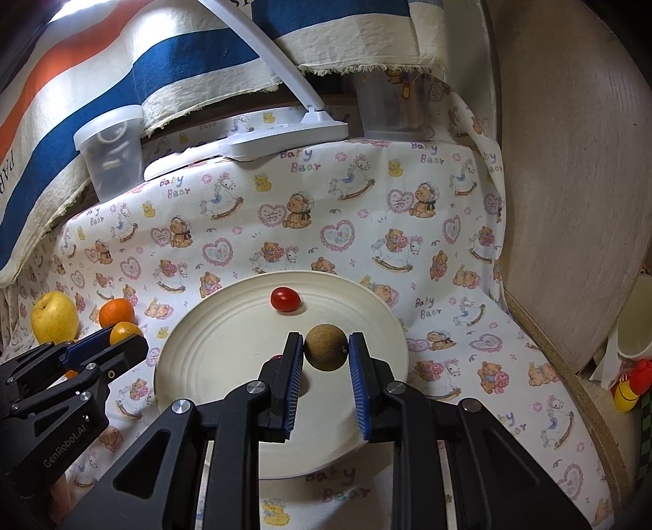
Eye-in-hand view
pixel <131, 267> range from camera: 10 inches
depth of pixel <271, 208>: 9 inches
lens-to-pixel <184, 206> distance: 9 inches
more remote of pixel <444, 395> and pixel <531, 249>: pixel <531, 249>
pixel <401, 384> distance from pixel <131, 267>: 13 inches
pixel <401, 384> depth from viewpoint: 3 inches
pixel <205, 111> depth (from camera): 11 inches
